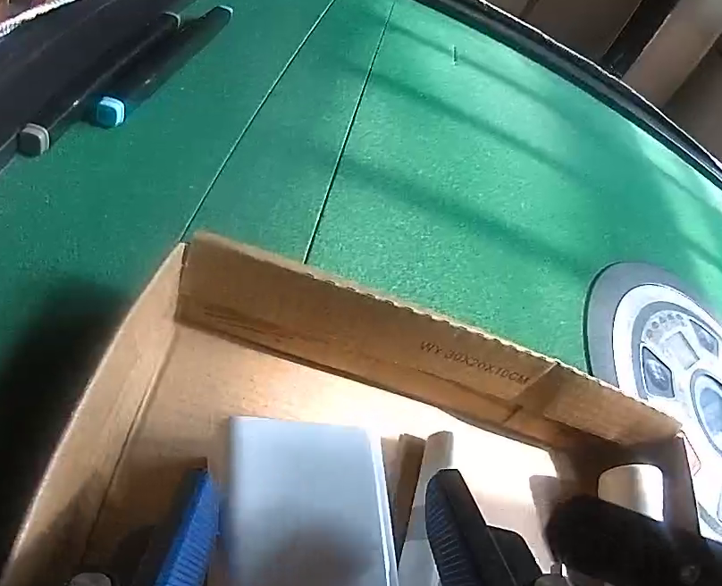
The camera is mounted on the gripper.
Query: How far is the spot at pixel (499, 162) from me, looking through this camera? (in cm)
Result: 34.3
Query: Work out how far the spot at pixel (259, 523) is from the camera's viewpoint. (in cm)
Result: 11.8
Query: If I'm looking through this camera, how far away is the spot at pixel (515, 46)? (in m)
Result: 0.533
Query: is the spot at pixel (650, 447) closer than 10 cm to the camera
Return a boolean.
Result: False
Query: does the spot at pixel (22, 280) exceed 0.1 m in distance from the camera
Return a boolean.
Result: True
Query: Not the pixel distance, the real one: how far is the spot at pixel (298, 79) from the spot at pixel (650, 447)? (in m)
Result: 0.271
